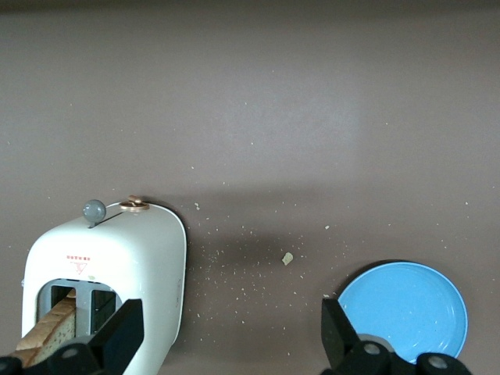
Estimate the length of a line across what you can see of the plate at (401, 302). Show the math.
Real size ≈ 18.1 cm
Opposite edges: (355, 279), (464, 339)
Size in pixels = √((464 - 355)² + (339 - 279)²) = 124 px
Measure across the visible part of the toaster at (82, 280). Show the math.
Real size ≈ 19.3 cm
Opposite edges: (24, 275), (182, 290)
Size in pixels = √((182 - 24)² + (290 - 275)²) = 159 px
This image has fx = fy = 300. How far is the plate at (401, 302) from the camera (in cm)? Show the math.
Depth = focal length × real size / size in pixels = 300 × 18.1 / 124 = 43.8 cm
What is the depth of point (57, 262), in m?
0.295
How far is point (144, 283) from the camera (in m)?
0.308
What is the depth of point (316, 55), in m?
0.419
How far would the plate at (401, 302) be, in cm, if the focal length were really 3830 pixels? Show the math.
Depth = focal length × real size / size in pixels = 3830 × 18.1 / 124 = 559.1 cm
